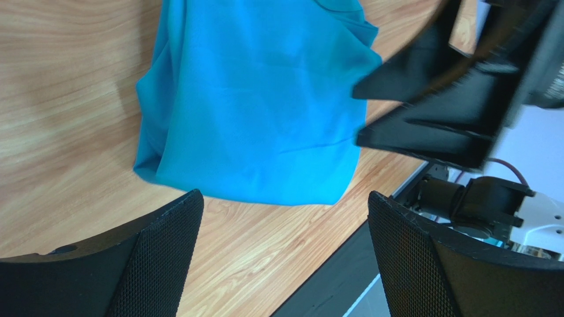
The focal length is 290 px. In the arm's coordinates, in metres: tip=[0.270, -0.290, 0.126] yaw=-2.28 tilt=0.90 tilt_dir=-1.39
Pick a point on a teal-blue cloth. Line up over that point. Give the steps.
Teal-blue cloth: at (253, 116)
Where the gripper would land: (215, 167)
Gap right in the picture ≈ 0.038 m
Gap up in the picture ≈ 0.036 m
Picture right, in the arm's axes = (cos(yaw), sin(yaw)) = (cos(-2.28), sin(-2.28)) = (-0.651, -0.759)
Picture up, in the arm's axes = (-sin(yaw), cos(yaw)) = (0.759, -0.651)
Move = gap right × picture right + gap up × picture up = 0.038 × (-0.651, -0.759) + 0.036 × (0.759, -0.651) = (0.003, -0.052) m
Target = tip + move = (0.270, -0.290) + (0.003, -0.052) = (0.273, -0.342) m
Length of the move = √(0.003² + (-0.052)²) = 0.052 m
Already lined up (within 0.02 m)? 0.052 ≥ 0.02, so no
